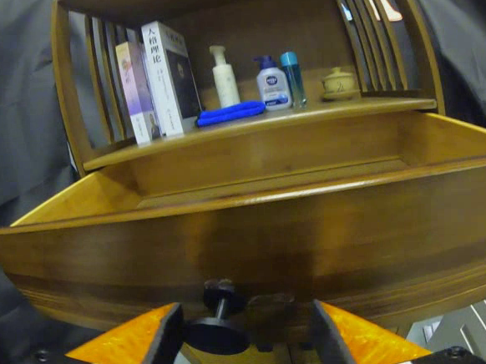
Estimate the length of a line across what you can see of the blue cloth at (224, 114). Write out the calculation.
True size: about 13.5 cm
Endpoints: (196, 121), (265, 105)
Apparent size = sqrt((265 - 196)^2 + (121 - 105)^2) = 71 px
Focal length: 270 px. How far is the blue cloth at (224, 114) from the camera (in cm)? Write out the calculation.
Distance = focal length * true size / apparent size = 270 * 13.5 / 71 = 51.3 cm
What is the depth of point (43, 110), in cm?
71.9
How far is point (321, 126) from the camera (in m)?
0.407
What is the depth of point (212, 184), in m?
0.474
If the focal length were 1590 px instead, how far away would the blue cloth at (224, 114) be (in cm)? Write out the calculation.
Distance = focal length * true size / apparent size = 1590 * 13.5 / 71 = 302.3 cm
